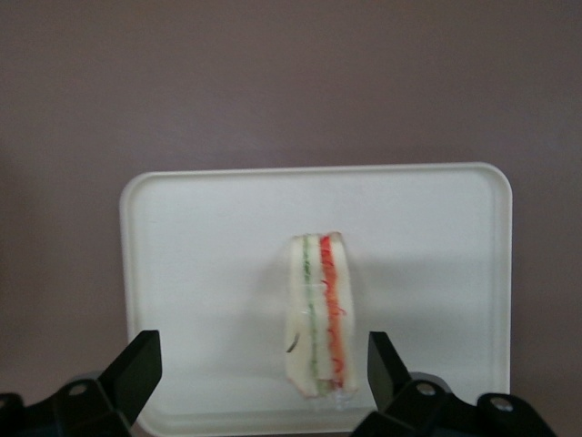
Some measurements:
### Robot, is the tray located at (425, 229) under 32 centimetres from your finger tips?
yes

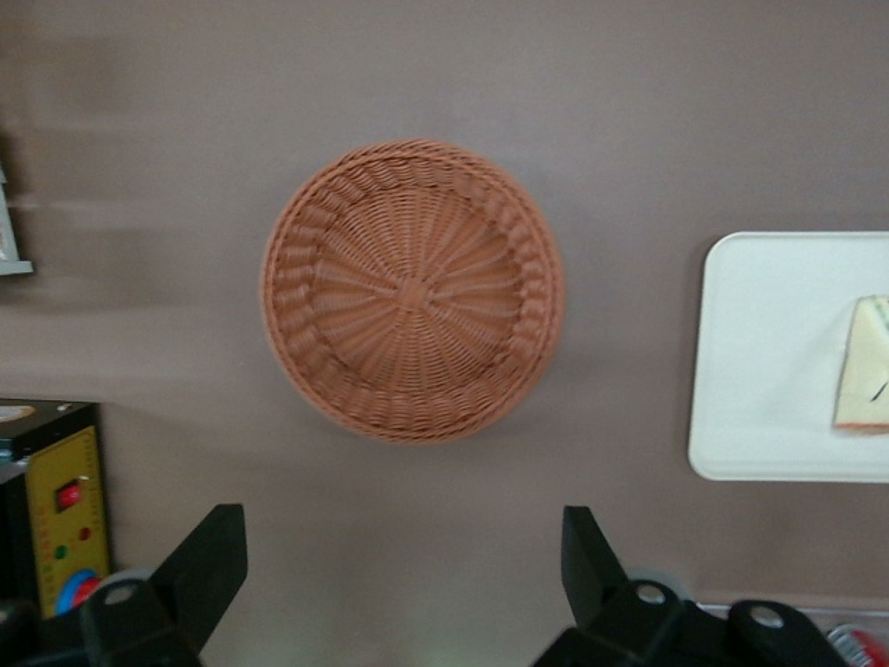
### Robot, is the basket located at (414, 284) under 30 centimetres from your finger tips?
no

